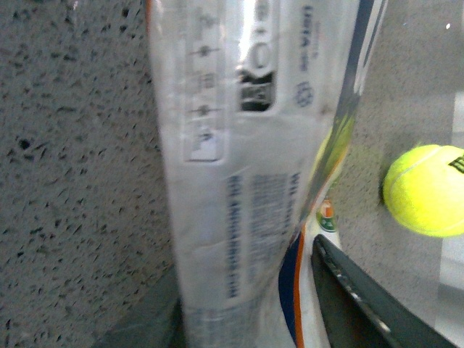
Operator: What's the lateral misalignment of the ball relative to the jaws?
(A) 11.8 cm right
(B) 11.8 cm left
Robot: A
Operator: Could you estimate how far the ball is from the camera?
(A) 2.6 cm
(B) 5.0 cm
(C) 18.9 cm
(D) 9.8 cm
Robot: C
